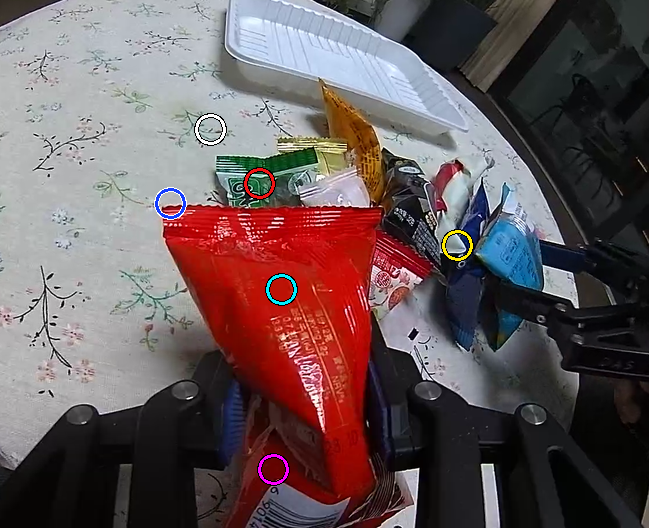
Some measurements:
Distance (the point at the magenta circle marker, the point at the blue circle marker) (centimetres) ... 15.2
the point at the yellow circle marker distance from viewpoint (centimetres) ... 21.1
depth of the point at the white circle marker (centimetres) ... 22.6
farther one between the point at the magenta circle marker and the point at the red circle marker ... point at the red circle marker
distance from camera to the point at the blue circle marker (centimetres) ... 18.2
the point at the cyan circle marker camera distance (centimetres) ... 8.9
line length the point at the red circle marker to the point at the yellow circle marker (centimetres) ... 12.5
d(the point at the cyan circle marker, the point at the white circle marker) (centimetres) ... 18.2
